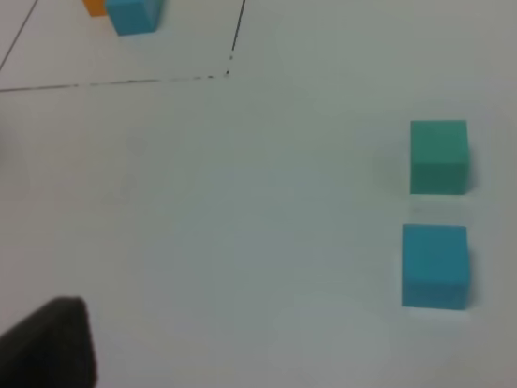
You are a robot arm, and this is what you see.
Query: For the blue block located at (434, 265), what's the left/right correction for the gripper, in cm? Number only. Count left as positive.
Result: -9.0
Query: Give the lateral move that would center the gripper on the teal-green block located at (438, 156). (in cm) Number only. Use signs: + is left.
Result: -10.9
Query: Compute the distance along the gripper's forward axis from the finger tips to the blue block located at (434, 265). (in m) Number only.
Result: 0.206
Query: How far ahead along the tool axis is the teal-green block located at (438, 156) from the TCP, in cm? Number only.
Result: 28.3
